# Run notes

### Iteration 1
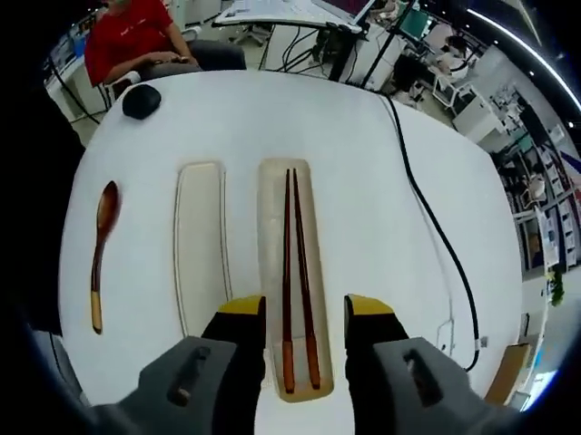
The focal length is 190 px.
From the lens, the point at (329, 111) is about 0.27m away.
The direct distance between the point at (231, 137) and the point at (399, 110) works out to 0.35m.
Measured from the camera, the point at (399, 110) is 0.34m away.
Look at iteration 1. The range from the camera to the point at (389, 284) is 0.19m.
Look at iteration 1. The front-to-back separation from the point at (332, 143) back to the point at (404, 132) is 0.06m.

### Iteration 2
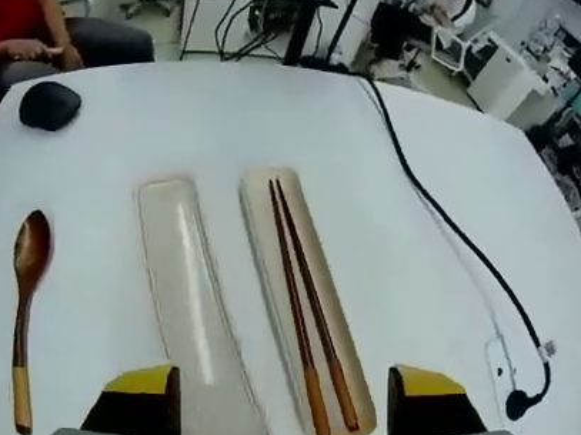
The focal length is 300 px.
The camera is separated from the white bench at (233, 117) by 0.34m.
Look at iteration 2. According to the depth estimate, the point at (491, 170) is 0.46m from the camera.
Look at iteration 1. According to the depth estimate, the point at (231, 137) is 0.22m from the camera.
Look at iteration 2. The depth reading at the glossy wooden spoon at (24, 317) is 0.16m.
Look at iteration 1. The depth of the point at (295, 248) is 0.18m.
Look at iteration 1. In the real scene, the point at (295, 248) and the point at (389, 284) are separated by 0.12m, point to point.
